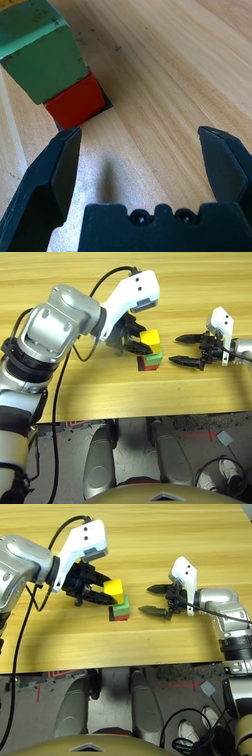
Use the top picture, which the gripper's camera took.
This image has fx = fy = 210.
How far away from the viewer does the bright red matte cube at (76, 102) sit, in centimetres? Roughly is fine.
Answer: 15 cm.
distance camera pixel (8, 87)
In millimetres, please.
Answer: 198 mm.
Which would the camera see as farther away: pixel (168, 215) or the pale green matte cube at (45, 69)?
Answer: The pale green matte cube at (45, 69).
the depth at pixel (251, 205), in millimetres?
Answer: 82 mm.
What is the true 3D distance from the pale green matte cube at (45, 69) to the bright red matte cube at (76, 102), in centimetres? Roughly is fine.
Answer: 4 cm.
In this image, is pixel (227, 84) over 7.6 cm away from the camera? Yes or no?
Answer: Yes.
